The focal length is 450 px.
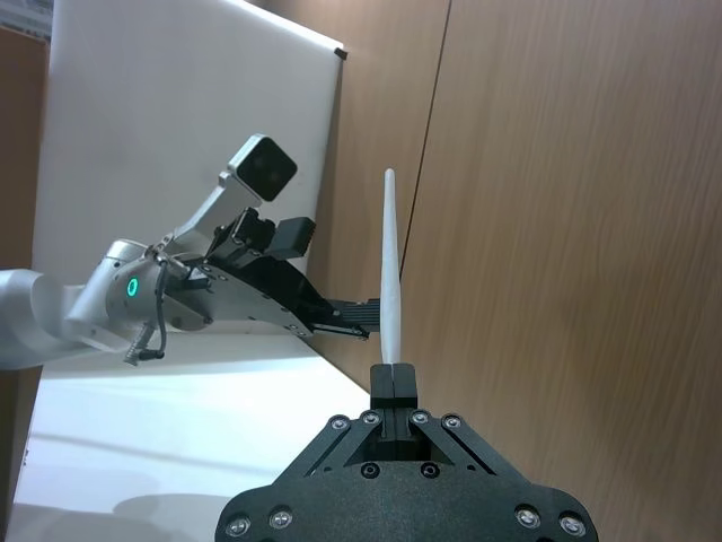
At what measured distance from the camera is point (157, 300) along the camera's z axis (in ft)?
0.957

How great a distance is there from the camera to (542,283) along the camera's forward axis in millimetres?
534

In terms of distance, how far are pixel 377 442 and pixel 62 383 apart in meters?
0.735

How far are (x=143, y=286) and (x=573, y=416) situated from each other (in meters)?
0.453

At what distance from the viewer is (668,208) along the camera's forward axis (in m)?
0.422

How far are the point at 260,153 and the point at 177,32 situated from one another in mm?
651

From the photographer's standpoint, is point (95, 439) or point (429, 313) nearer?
point (95, 439)

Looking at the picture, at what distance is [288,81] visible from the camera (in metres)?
0.947

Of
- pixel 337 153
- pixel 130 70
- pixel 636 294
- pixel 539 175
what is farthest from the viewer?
pixel 337 153

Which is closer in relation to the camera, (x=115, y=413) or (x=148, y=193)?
(x=115, y=413)

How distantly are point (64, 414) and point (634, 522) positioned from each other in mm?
692

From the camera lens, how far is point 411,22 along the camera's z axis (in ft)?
2.573

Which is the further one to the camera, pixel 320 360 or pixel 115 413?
pixel 320 360

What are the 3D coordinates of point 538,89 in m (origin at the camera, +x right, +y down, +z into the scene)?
(0.221, -0.228, 0.554)

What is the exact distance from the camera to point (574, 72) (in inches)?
20.21

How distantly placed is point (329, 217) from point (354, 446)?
89.9cm

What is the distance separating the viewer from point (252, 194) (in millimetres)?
357

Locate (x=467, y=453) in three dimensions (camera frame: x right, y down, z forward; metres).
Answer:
(0.029, 0.050, 0.120)

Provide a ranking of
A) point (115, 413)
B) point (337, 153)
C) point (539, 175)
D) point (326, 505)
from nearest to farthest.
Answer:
point (326, 505)
point (539, 175)
point (115, 413)
point (337, 153)

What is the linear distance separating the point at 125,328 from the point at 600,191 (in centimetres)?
48.3

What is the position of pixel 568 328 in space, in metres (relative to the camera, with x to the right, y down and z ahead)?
(0.233, 0.065, 0.502)

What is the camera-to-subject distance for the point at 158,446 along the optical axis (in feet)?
1.825

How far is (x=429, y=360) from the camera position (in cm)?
69.7
